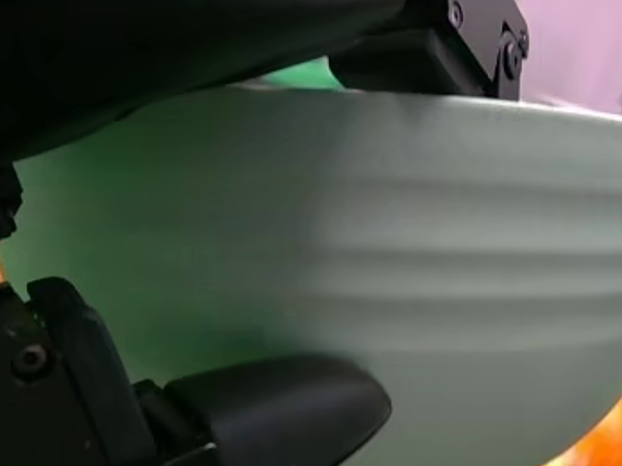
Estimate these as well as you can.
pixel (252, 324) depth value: 0.099 meters.
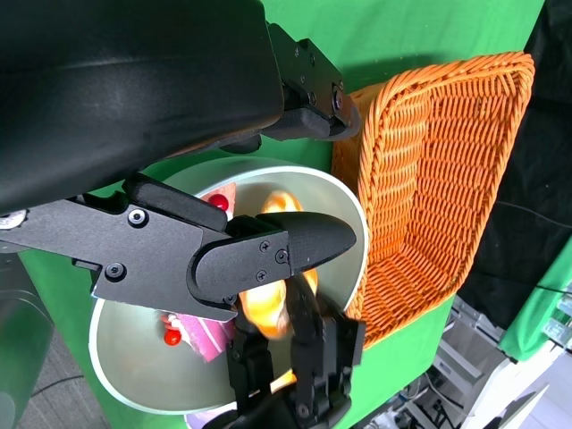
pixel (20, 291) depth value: 0.410 meters.
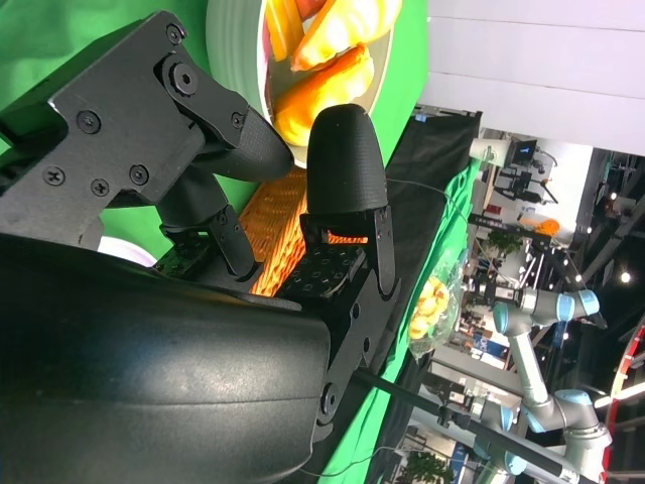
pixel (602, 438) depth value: 1.400 meters.
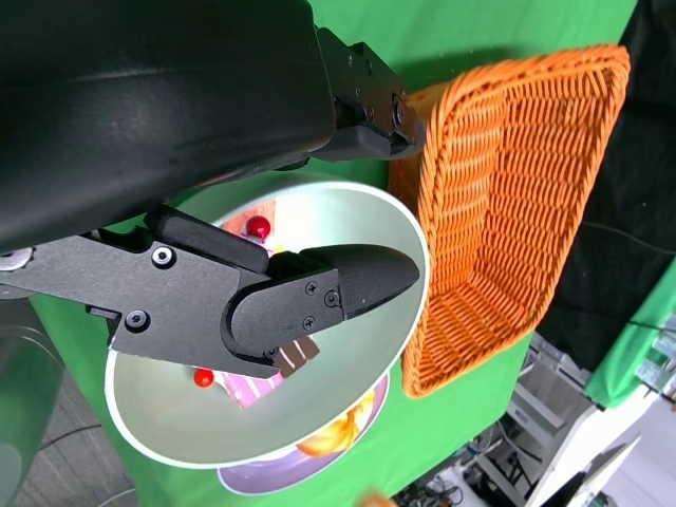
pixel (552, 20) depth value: 0.356 meters.
